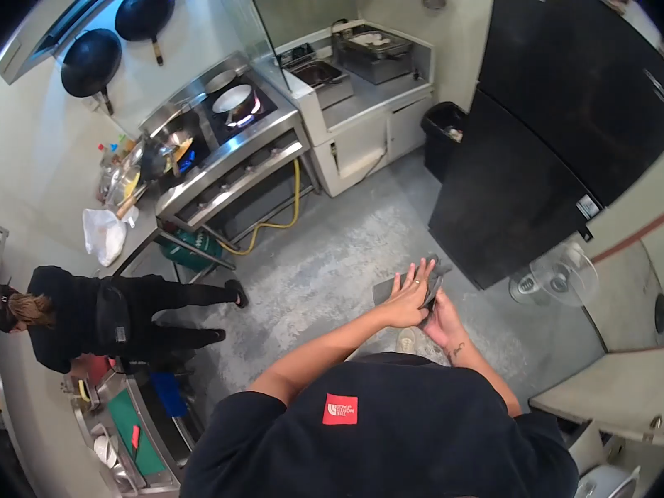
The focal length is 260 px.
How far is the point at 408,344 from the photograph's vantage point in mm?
1221

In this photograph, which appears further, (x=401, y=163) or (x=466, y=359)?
(x=401, y=163)

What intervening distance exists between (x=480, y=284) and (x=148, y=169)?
6.163ft

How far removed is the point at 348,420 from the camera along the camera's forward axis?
19.1 cm

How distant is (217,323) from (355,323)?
148.8cm

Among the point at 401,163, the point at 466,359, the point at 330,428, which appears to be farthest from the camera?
the point at 401,163

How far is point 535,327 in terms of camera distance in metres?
1.167

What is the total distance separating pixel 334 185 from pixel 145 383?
166.1 cm

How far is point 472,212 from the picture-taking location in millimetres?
1303

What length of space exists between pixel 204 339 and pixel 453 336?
170.1 cm

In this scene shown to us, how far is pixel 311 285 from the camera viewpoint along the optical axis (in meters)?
1.549

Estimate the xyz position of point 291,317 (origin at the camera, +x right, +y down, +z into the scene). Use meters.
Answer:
(-0.243, 0.414, 1.493)

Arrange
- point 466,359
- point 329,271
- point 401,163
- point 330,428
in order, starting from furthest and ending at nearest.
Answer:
1. point 401,163
2. point 329,271
3. point 466,359
4. point 330,428

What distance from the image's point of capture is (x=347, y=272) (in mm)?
1526

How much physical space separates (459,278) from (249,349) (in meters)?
1.351

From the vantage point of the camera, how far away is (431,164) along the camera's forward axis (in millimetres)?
1489

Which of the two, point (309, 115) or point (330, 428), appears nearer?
point (330, 428)

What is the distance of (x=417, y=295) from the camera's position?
17.15 inches

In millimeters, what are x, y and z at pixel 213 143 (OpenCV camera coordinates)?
(-528, -474, 981)

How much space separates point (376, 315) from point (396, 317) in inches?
1.36

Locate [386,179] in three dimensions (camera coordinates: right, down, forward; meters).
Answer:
(0.377, -0.486, 1.715)

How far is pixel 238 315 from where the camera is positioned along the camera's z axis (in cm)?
155.3
